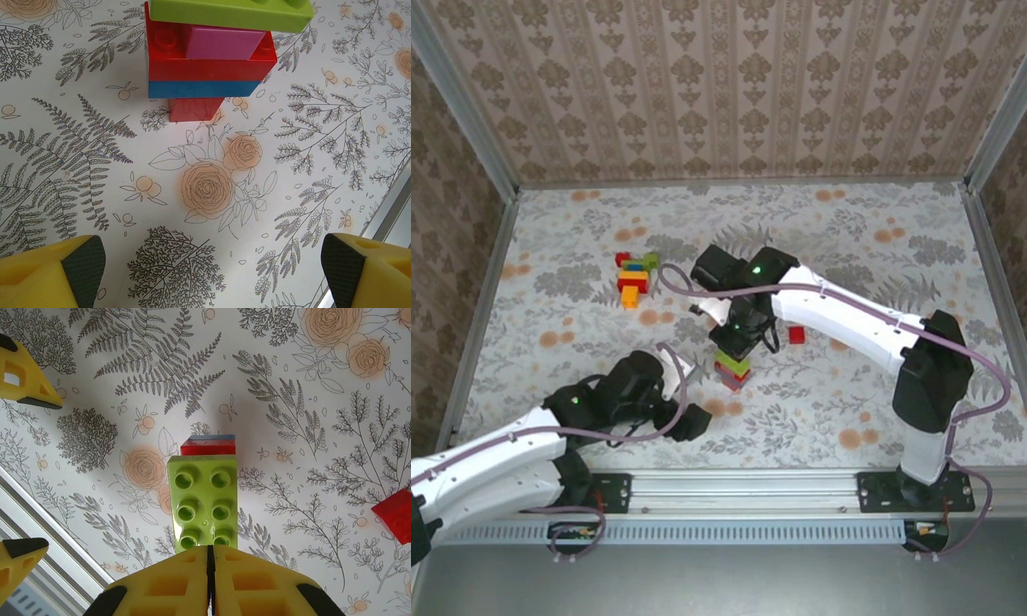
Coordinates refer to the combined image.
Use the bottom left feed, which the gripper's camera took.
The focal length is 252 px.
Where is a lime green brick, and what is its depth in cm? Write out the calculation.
Position in the image: (204, 504)
Endpoints: (171, 504), (236, 499)
Size in pixels = sqrt((236 - 171)^2 + (504 - 499)^2) = 65 px
True size: about 3.1 cm
Distance = focal length * true size / size in pixels = 252 * 3.1 / 65 = 12.0 cm
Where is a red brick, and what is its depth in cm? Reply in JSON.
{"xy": [395, 513], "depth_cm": 20.1}
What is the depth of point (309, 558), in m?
0.240
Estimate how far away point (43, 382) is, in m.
0.137
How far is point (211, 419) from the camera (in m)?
0.214
